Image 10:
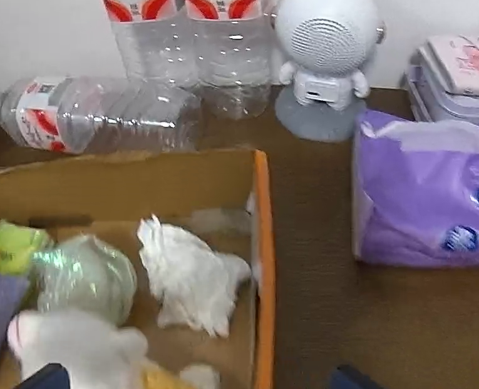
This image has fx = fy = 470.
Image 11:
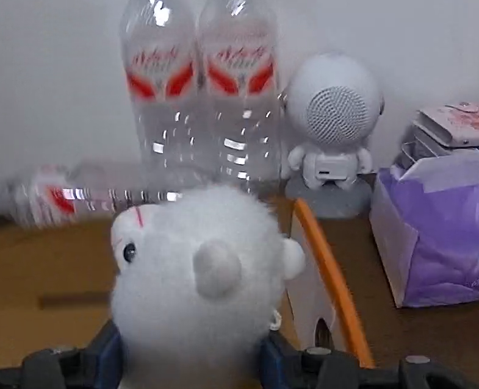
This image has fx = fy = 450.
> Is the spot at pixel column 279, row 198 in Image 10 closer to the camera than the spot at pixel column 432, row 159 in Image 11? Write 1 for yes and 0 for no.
0
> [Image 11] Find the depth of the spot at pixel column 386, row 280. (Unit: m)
0.315 meters
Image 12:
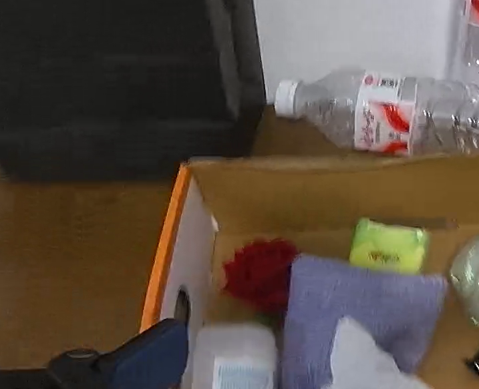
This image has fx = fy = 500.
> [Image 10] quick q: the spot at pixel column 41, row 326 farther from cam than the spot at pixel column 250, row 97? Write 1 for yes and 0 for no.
0
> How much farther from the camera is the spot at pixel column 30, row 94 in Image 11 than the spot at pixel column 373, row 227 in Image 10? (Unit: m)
0.116 meters
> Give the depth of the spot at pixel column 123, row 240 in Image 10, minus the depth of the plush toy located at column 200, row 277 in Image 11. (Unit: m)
0.225 meters
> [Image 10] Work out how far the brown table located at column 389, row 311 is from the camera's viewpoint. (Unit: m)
0.292 meters
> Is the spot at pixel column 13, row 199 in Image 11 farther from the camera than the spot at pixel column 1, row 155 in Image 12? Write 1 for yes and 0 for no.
0
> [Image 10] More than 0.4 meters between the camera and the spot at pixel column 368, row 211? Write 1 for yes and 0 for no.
0
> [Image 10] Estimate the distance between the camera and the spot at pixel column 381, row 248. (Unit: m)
0.296 meters
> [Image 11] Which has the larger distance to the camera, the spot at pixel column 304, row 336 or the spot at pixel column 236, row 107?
the spot at pixel column 236, row 107
